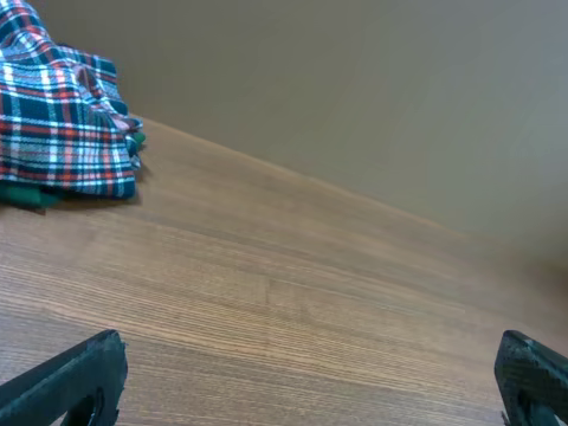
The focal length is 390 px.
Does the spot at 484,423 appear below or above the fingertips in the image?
below
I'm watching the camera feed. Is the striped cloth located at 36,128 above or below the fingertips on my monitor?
above
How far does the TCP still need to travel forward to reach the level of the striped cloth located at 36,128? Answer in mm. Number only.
240
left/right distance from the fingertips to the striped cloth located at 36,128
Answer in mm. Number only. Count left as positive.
228
